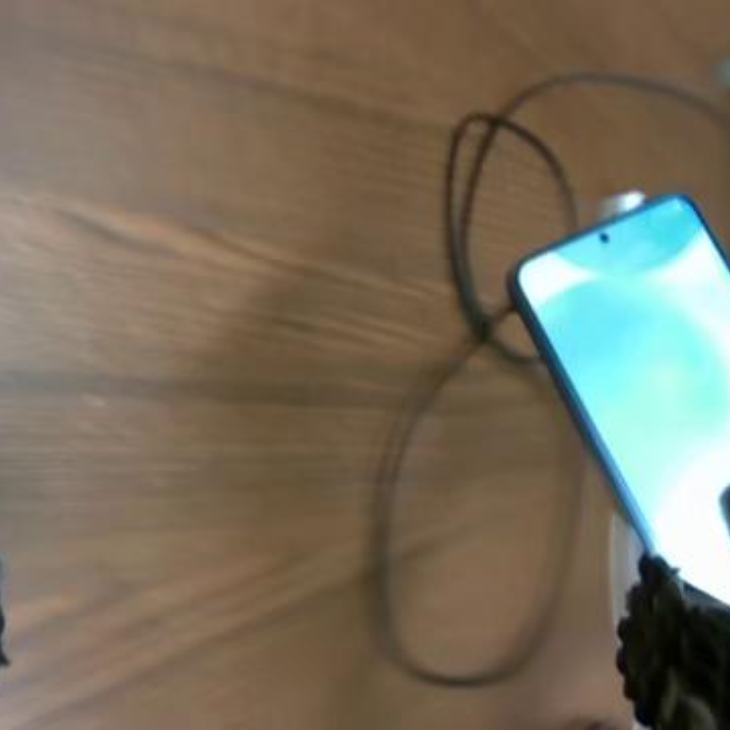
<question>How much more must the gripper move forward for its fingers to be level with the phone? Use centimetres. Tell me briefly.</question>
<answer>Roughly 11.7 cm ahead of the tips.</answer>
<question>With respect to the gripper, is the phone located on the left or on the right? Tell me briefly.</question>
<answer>Right, no doubt.</answer>
